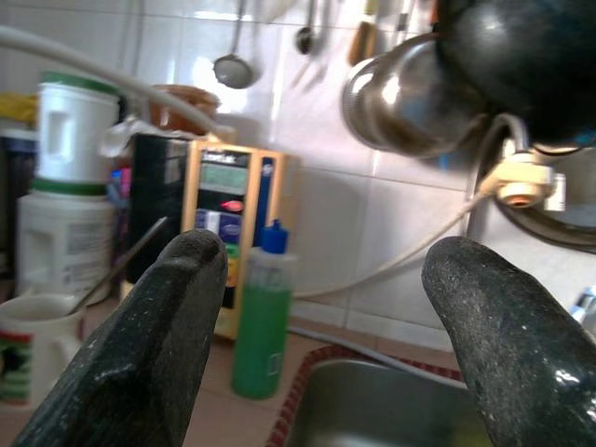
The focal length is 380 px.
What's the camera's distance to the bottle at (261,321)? approx. 42.4 centimetres
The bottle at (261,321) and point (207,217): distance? approx. 16.7 centimetres
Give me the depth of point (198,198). approx. 50.7 centimetres
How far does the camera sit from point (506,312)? approx. 6.9 centimetres
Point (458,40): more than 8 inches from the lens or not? yes
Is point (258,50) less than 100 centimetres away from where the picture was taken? yes
